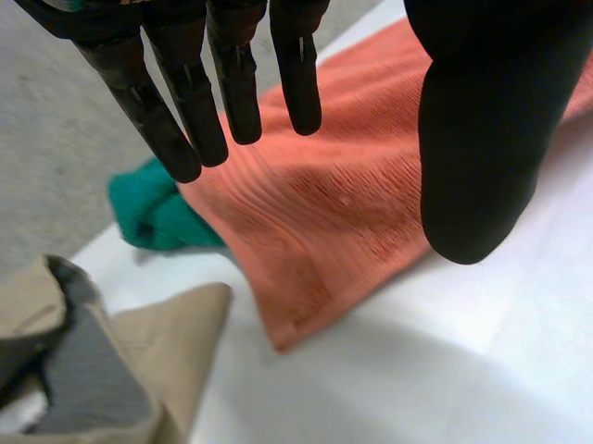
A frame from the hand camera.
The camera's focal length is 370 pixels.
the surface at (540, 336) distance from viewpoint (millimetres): 130
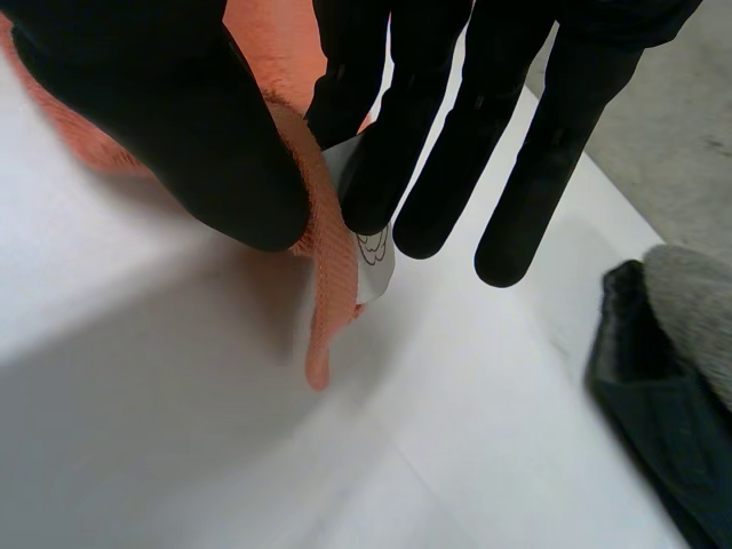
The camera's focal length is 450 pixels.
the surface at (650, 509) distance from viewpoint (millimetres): 263
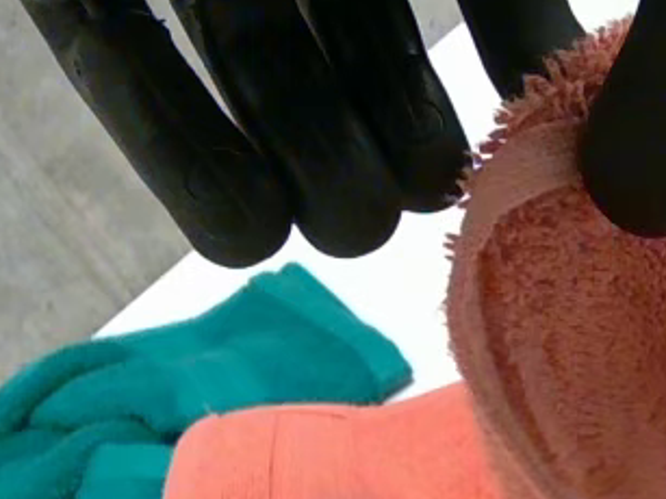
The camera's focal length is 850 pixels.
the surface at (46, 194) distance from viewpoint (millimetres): 656
